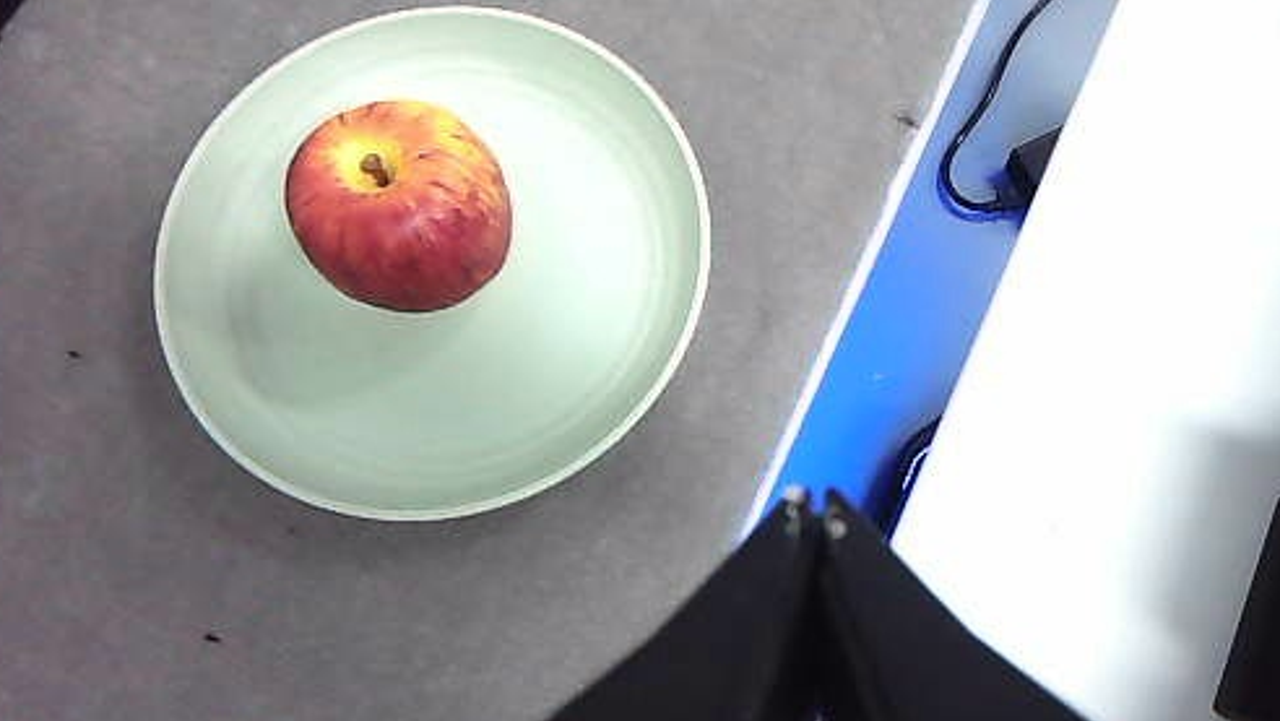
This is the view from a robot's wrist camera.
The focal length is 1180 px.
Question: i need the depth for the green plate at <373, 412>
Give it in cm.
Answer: about 43.5 cm

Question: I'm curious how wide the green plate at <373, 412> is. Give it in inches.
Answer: about 8.0 in

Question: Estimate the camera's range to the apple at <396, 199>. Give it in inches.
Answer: about 14.7 in

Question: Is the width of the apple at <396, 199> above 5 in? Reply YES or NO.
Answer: NO

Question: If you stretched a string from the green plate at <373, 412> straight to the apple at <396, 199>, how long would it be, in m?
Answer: about 0.100 m

